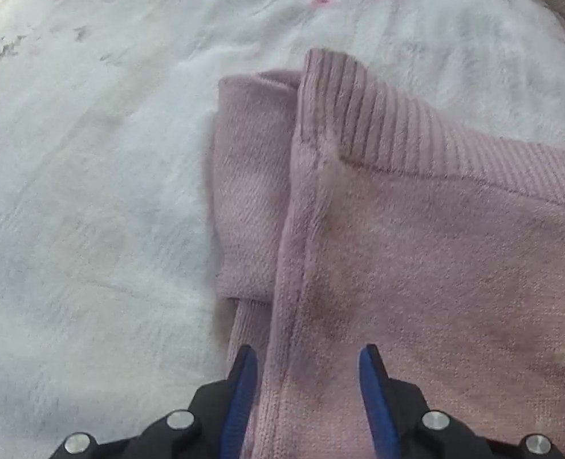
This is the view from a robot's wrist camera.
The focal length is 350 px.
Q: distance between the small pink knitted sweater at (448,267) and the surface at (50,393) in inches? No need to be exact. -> 9 in
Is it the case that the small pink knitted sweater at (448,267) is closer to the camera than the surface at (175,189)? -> yes
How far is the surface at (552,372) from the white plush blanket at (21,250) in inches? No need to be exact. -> 13 in
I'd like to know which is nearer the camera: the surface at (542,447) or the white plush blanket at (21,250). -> the surface at (542,447)
